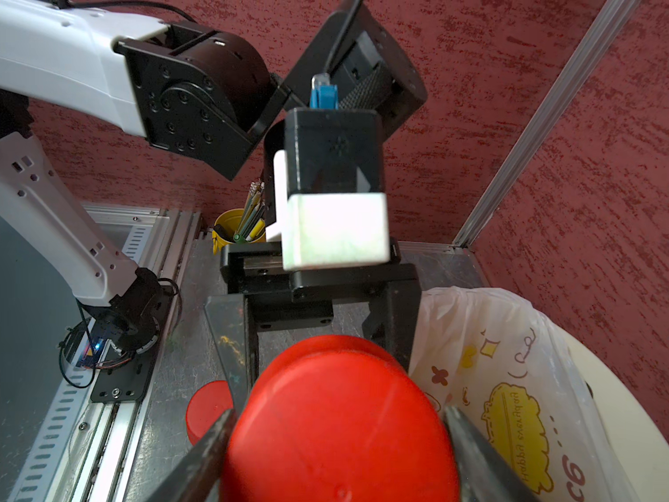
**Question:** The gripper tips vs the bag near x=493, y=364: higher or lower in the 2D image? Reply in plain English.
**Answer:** In the 2D image, the gripper tips appear lower than the bag near x=493, y=364.

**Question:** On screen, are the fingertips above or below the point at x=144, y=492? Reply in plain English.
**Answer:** The fingertips appear above the point at x=144, y=492 in the photo.

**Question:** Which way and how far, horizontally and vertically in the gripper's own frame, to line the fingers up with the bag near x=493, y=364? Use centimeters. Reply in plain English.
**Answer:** To line the gripper up with the bag near x=493, y=364 in its own frame, it should move 17.4 cm to the right and 15.8 cm down.

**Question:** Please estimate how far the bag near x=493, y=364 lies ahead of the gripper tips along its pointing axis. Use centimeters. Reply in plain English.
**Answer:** Only counting the approach direction, the bag is forward of the fingertip plane by 18.9 cm.

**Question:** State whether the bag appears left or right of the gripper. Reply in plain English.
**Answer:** With the gripper as reference, the bag sits to the right.

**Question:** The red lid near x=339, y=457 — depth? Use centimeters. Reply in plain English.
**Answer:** The camera is separated from the red lid near x=339, y=457 by 7.4 cm.

